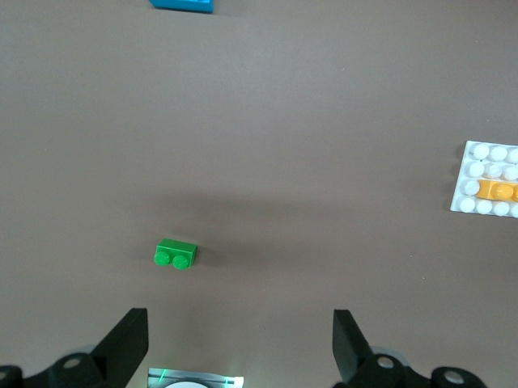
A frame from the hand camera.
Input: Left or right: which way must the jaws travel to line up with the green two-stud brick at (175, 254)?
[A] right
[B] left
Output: B
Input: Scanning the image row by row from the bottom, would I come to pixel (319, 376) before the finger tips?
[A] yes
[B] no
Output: A
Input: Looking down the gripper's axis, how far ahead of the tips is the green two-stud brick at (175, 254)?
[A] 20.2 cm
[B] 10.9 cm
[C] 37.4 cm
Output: C
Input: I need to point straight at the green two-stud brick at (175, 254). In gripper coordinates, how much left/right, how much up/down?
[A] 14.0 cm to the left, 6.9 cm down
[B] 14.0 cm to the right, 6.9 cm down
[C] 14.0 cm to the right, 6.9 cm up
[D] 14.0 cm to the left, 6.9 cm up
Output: A
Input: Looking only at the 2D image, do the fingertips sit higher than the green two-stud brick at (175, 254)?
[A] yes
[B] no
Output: B
